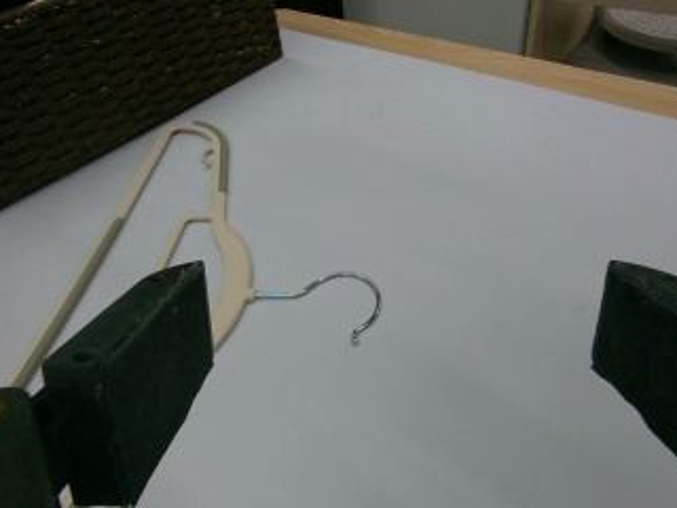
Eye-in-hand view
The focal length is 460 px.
For the spot at pixel (614, 221) and the spot at pixel (616, 286), which is farther from the camera? Use a full sentence.
Of the spot at pixel (614, 221) and the spot at pixel (616, 286), the camera is farther from the spot at pixel (614, 221).
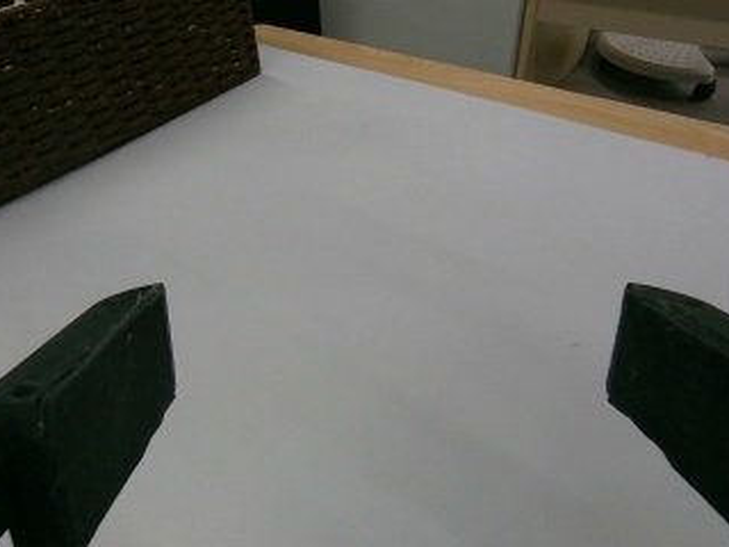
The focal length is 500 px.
For the spot at pixel (26, 422) and the spot at pixel (413, 502), which is farther from the camera? Use a full sentence.
Of the spot at pixel (26, 422) and the spot at pixel (413, 502), the camera is farther from the spot at pixel (413, 502).
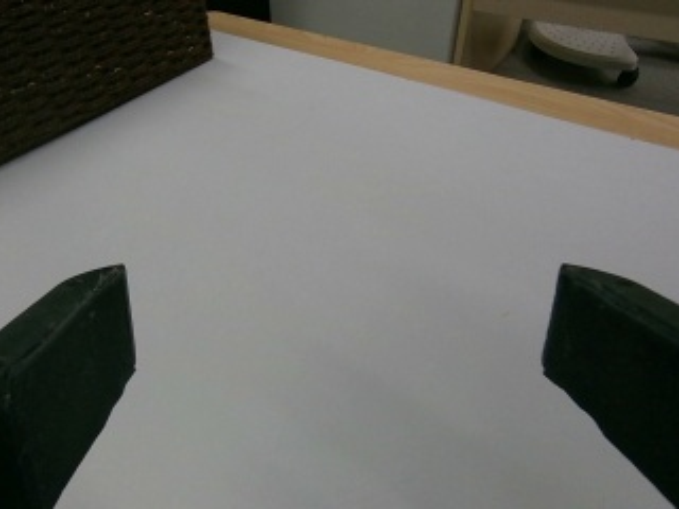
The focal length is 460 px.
For the spot at pixel (198, 367) and the spot at pixel (537, 71), which is farther from the camera? Use a full sentence.
Of the spot at pixel (198, 367) and the spot at pixel (537, 71), the camera is farther from the spot at pixel (537, 71).
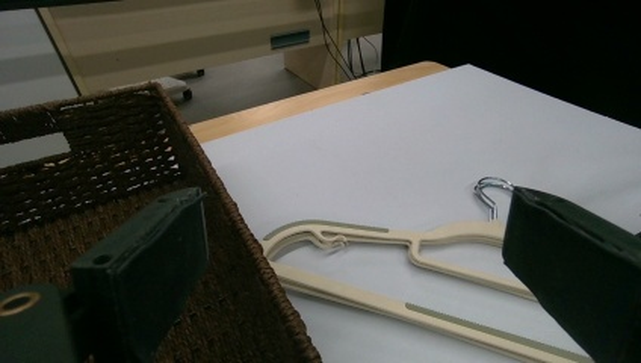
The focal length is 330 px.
For the spot at pixel (180, 103) and the spot at pixel (27, 38), which is farther from the camera? Use a full sentence.
Of the spot at pixel (180, 103) and the spot at pixel (27, 38), the camera is farther from the spot at pixel (180, 103).
